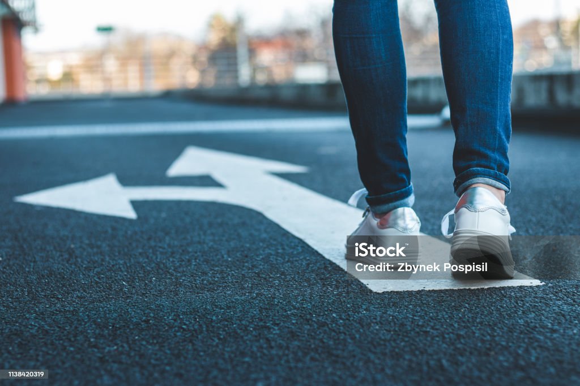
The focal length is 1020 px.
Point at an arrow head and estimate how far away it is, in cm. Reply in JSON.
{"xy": [224, 162], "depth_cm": 308.2}
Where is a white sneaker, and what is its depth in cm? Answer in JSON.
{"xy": [481, 234], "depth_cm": 150.3}
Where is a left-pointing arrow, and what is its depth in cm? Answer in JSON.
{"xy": [86, 197], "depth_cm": 238.9}
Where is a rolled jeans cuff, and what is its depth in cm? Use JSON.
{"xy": [481, 179], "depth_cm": 153.7}
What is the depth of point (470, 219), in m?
1.515
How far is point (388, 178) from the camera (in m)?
1.624
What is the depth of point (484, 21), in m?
1.562
